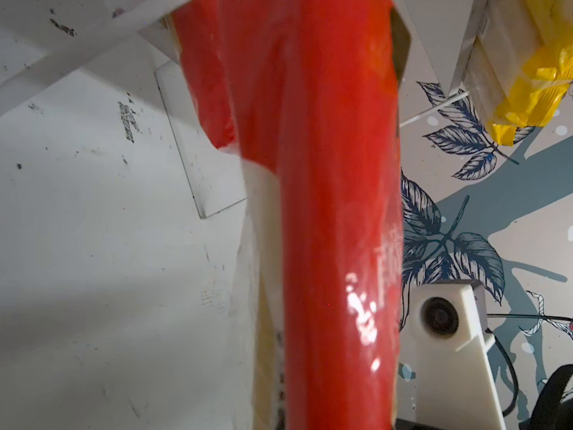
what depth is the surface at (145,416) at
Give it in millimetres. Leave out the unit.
276

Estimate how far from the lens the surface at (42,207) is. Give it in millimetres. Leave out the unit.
272

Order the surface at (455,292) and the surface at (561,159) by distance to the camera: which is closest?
surface at (455,292)

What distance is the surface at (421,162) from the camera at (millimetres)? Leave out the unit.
625

